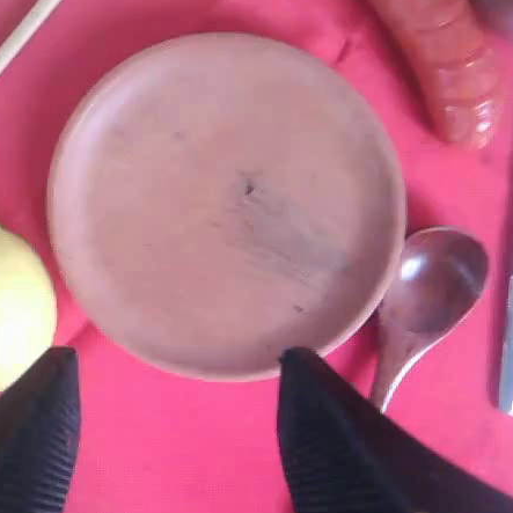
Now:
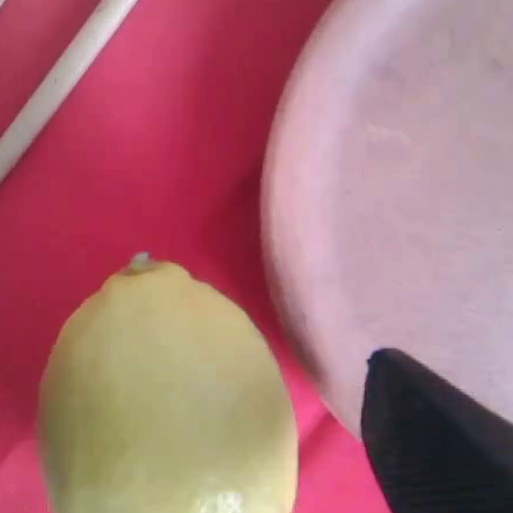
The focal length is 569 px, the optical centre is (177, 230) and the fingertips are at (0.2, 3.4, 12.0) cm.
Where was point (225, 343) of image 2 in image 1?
[13, 266]
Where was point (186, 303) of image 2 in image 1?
out of view
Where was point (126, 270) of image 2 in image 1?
out of view
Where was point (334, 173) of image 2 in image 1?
[90, 184]
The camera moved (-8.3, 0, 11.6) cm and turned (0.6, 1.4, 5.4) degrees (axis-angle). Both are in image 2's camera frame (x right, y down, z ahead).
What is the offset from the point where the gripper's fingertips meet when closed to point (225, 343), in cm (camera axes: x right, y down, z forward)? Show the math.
Same point in image 1: (13, 266)
Lens distortion: small
Without the rotation = (13, 266) rotated by (-0.6, -1.4, -5.4) degrees = (2, 288)
Disparity in x = 2 - 225 = -223 px
Pixels from centre = 2 - 177 = -175 px
Depth = (focal length · move right - pixels from centre · move ahead) / disparity = (569 · (-8.3) - (-175) · 11.6) / (-223) = (-4722.7 - (-2030)) / (-223) = -2692.7 / (-223) = 12.1 cm
Right of the camera = (x - centre x) · depth / focal length = (225 - 177) · 12.1 / 569 = 1.0 cm
Down from the camera = (y - centre y) · depth / focal length = (343 - 230) · 12.1 / 569 = 2.4 cm
Offset = (right, down, depth) - fingertips = (1.0, 2.4, 12.1) - (0.2, 3.4, 12.0) = (0.8, -1.0, 0.1) cm
Between the fingers? yes
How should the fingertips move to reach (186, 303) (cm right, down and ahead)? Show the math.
Same point in image 1: out of view, so can't triangulate
Estimated depth ≈ 11.5 cm
Right of the camera = (x - centre x) · depth / focal length = (186 - 177) · 11.5 / 569 = 0.2 cm
Down from the camera = (y - centre y) · depth / focal length = (303 - 230) · 11.5 / 569 = 1.5 cm
Offset = (right, down, depth) - fingertips = (0.2, 1.5, 11.5) - (0.2, 3.4, 12.0) = (0.0, -1.9, -0.5) cm
Between the fingers? no
